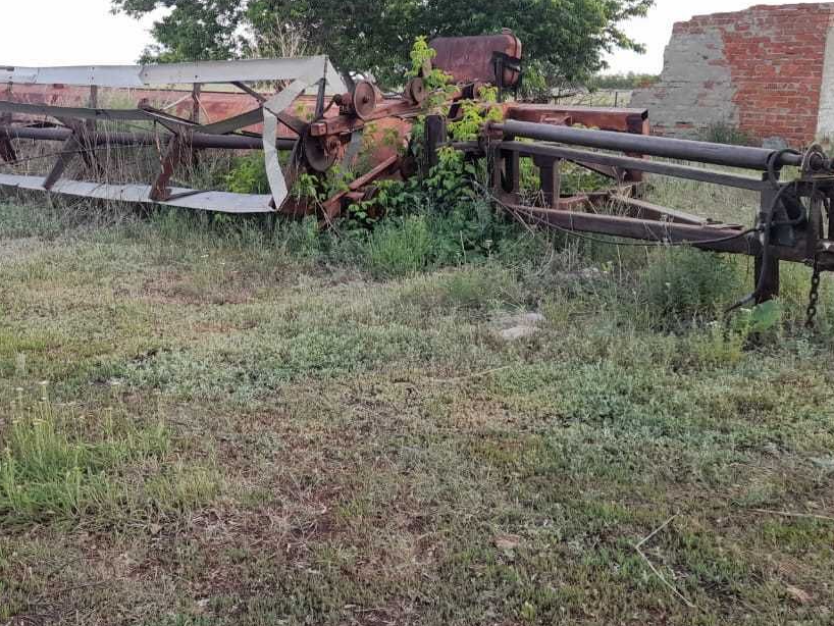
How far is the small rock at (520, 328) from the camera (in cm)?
507.8
